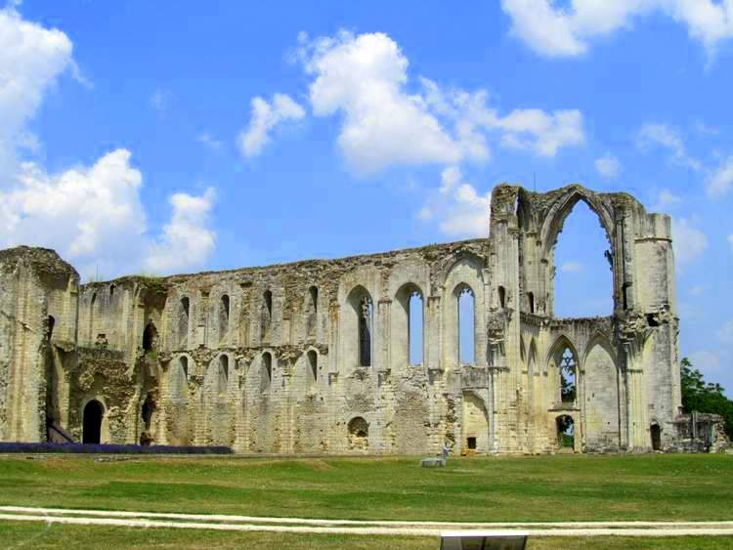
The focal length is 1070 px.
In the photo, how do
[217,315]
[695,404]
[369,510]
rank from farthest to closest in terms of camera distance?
[695,404], [217,315], [369,510]

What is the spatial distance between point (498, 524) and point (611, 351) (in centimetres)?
2939

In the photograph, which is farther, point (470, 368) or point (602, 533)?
point (470, 368)

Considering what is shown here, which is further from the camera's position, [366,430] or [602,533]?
[366,430]

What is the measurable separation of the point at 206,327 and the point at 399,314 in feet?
33.0

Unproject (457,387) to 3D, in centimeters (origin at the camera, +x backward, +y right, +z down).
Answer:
(-4259, 365, 449)

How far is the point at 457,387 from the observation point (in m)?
42.6

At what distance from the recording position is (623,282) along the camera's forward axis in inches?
1710

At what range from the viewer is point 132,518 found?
15422mm

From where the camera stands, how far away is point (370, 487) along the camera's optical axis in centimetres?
2436

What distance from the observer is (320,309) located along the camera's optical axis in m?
46.7

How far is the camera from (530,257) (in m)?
45.8

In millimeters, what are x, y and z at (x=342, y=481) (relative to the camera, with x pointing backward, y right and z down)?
(-27266, -612, 5270)

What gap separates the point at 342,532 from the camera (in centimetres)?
1434

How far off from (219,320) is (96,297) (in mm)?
6605

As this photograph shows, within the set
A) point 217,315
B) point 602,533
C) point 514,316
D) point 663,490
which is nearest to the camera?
point 602,533

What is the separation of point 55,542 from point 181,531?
174 centimetres

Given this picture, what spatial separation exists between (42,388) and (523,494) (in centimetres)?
2592

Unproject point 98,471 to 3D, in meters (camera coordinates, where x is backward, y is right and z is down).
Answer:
(-27.14, -6.82, 5.00)

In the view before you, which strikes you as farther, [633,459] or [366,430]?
[366,430]

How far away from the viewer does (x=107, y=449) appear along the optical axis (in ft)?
118

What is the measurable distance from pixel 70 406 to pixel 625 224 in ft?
80.1

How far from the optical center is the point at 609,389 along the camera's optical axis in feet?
143
